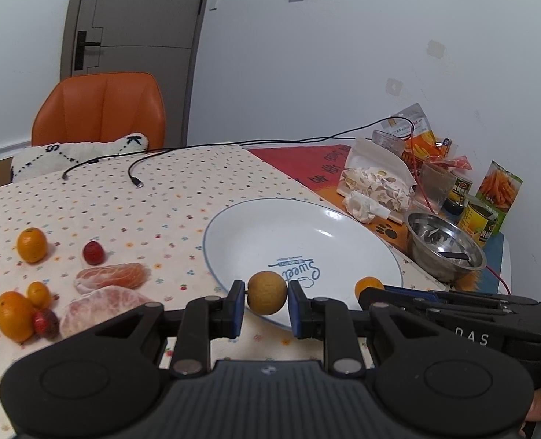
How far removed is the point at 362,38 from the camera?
775 mm

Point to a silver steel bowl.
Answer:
(445,250)

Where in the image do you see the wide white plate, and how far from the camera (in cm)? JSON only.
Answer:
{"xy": [260, 230], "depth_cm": 32.5}

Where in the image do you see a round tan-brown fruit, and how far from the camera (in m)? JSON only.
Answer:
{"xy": [267, 297], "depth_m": 0.150}

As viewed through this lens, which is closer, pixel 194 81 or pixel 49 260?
pixel 49 260

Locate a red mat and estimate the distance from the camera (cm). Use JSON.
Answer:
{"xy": [304, 161], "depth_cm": 64.5}

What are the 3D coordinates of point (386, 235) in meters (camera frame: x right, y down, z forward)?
(0.188, 0.025, 0.413)

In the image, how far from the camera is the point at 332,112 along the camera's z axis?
957 mm

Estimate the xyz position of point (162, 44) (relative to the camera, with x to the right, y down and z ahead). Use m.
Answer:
(-0.674, -1.098, 1.350)

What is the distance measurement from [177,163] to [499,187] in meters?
0.77

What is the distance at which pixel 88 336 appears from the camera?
6.2 cm

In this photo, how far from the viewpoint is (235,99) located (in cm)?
135.3

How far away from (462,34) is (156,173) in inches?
36.12

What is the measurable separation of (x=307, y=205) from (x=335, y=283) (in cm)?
11.5

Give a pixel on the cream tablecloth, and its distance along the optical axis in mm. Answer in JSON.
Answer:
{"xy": [153, 212], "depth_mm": 339}

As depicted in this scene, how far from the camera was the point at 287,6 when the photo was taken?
947 millimetres

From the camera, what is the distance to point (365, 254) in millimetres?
309

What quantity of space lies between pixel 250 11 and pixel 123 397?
1.54 metres

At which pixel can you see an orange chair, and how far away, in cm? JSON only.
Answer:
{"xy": [102, 111], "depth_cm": 73.5}

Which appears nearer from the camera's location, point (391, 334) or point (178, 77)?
point (391, 334)

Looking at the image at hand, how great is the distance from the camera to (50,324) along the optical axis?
0.493ft

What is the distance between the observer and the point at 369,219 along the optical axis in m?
0.42
